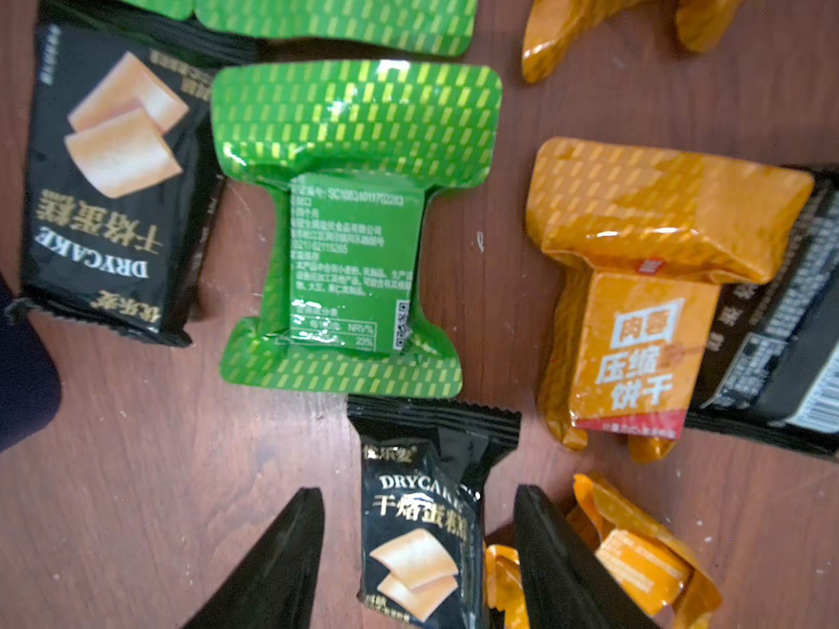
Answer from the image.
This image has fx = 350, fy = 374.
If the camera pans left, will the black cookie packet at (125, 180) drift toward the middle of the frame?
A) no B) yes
B

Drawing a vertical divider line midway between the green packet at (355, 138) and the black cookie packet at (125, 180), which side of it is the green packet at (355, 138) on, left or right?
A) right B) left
A

